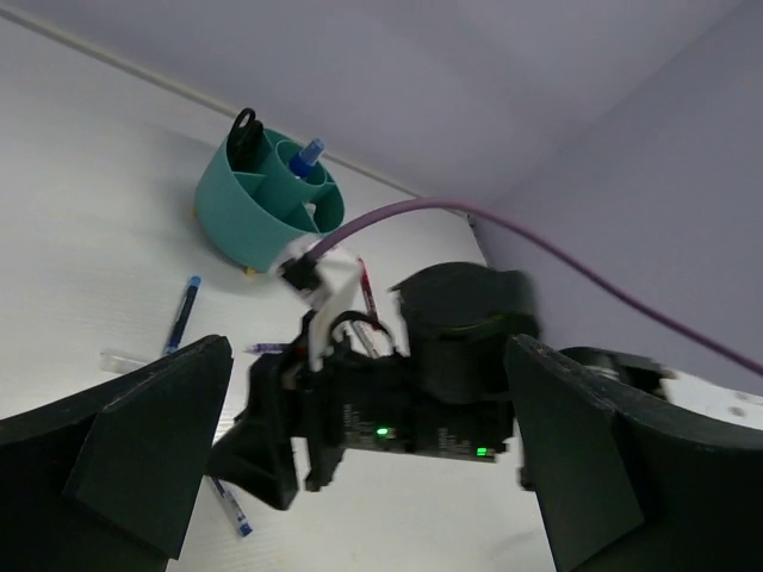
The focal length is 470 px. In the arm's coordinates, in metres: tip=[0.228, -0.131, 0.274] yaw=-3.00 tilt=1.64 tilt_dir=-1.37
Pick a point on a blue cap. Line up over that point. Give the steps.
Blue cap: pixel (303, 161)
Where the gripper would land: (109, 546)
Offset right in the image ≈ 0.018 m
Offset up in the image ≈ 0.320 m
Image right, in the arm's axes = (cos(yaw), sin(yaw)) = (cos(-3.00), sin(-3.00)) = (-0.990, -0.141)
Image up, in the arm's axes = (-sin(yaw), cos(yaw)) = (0.141, -0.990)
Move = offset right × image right + offset up × image up = 0.018 × (-0.990, -0.141) + 0.320 × (0.141, -0.990) = (0.027, -0.319) m
New position = tip + move = (0.228, -0.131) + (0.027, -0.319) = (0.255, -0.450) m
Length of the move = √(0.027² + (-0.319)²) = 0.320 m
Already lined up (within 0.02 m)? 0.320 ≥ 0.02, so no
